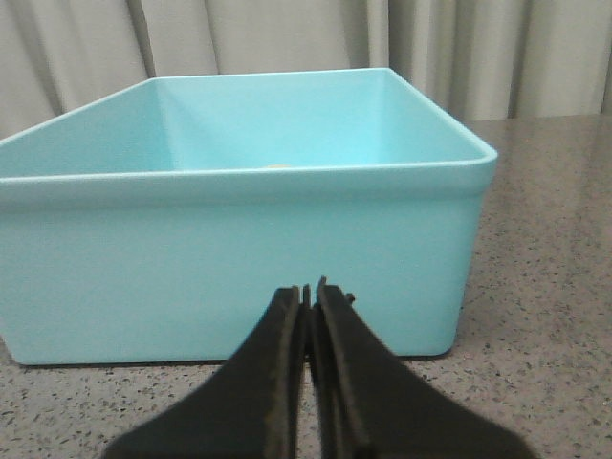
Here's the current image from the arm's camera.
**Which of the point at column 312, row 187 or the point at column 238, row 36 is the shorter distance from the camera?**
the point at column 312, row 187

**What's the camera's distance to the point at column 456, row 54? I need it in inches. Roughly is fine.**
~27 inches

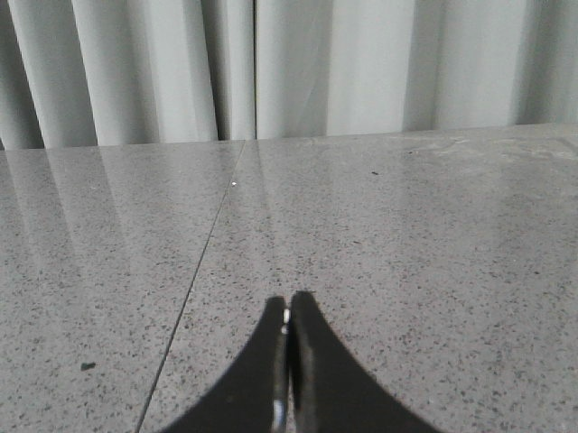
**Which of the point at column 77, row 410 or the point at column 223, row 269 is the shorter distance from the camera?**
the point at column 77, row 410

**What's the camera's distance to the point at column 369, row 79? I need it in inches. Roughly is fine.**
~27 inches

